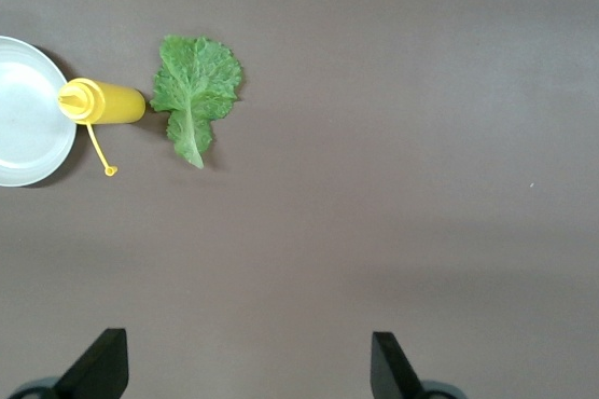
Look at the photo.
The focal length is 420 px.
Going left to right through the image, is the green lettuce leaf at (x=197, y=79) the first of the green lettuce leaf at (x=197, y=79) and the yellow squeeze bottle at (x=89, y=101) you would count? Format: JSON
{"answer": "no"}
If the picture were mirrored horizontally, on which side of the green lettuce leaf at (x=197, y=79) would the yellow squeeze bottle at (x=89, y=101) show up, right or left? Format: JSON
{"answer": "right"}
